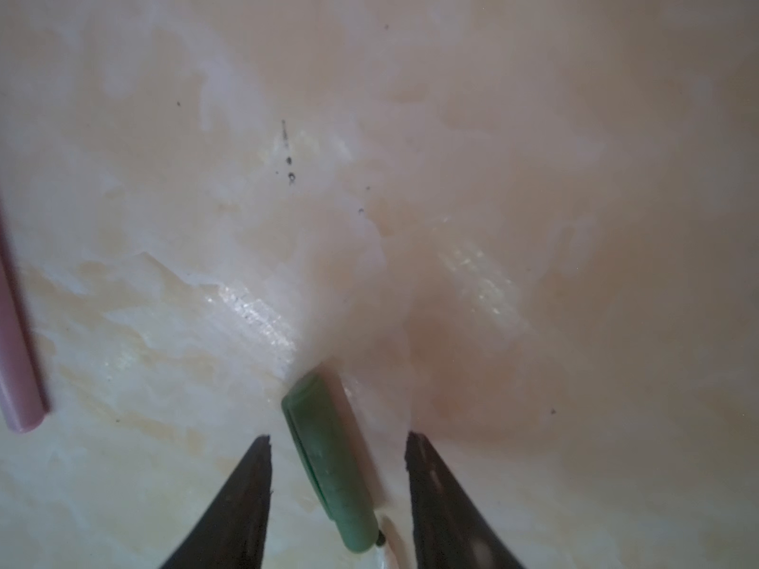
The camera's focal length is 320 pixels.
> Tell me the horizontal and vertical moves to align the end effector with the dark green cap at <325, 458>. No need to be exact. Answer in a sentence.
Aiming the tool tip at the dark green cap at <325, 458> without moving forward requires 3 millimeters to the left and 6 millimeters down.
